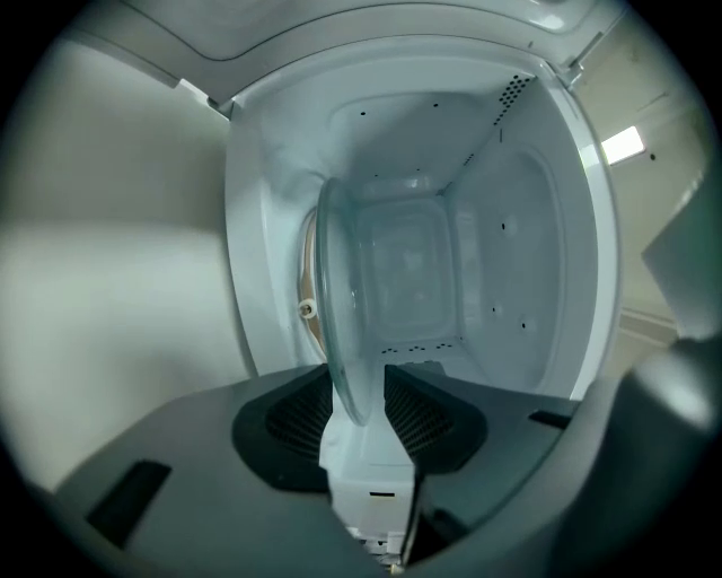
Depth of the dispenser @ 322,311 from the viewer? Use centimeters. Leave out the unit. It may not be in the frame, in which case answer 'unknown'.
unknown
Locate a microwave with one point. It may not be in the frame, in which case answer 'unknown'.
518,282
